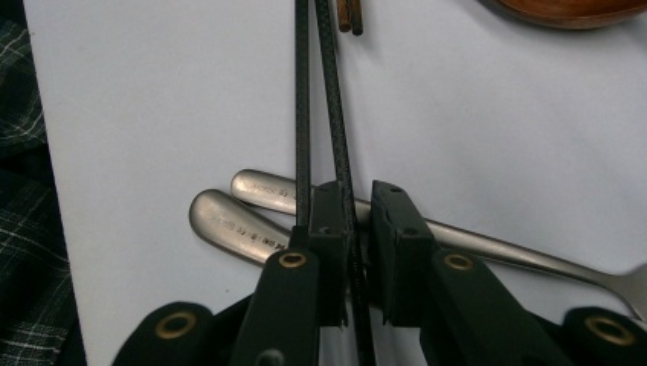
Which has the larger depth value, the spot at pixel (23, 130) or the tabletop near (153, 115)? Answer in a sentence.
The spot at pixel (23, 130) is deeper.
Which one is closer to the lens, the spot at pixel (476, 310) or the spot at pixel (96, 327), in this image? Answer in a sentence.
The spot at pixel (476, 310) is nearer the lens.
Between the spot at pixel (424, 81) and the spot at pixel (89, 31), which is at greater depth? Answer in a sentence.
It would be the spot at pixel (89, 31).
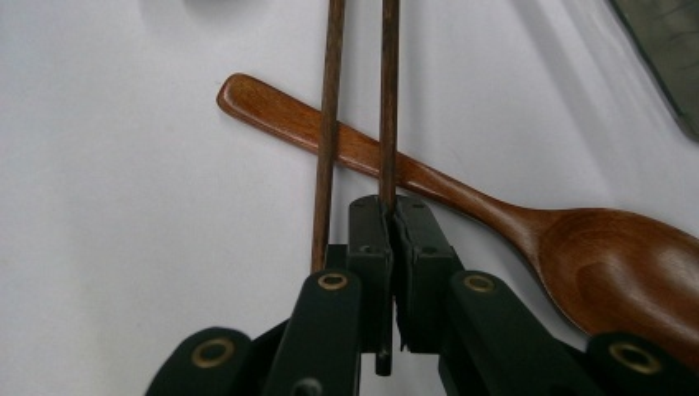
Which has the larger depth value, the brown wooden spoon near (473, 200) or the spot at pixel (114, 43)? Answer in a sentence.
The spot at pixel (114, 43) is deeper.
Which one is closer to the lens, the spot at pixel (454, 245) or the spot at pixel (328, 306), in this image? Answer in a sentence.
The spot at pixel (328, 306) is nearer the lens.
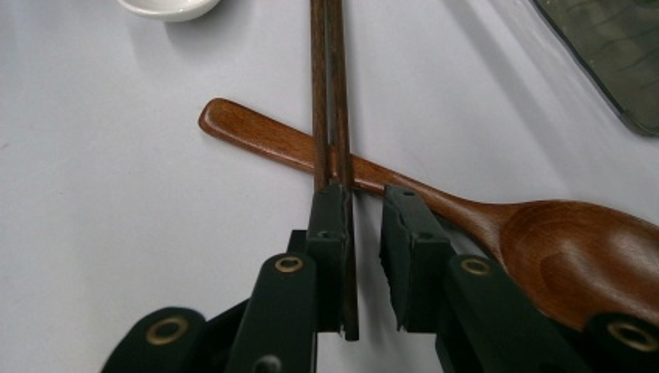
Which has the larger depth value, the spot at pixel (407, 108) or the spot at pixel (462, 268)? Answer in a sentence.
The spot at pixel (407, 108) is deeper.
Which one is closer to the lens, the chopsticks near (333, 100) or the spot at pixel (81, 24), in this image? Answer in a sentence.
The chopsticks near (333, 100) is nearer the lens.
